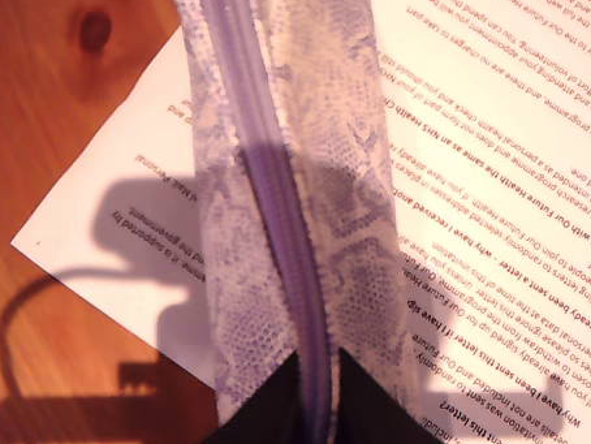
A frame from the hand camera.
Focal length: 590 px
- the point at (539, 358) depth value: 0.192 meters
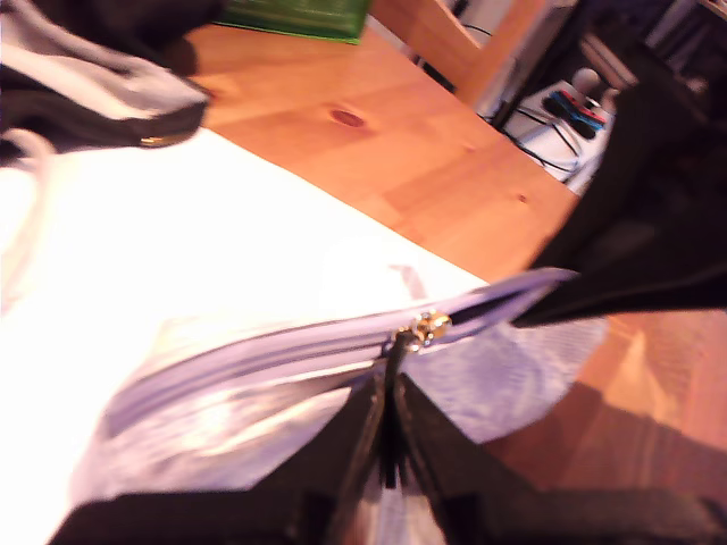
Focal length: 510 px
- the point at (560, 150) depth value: 1.274 meters
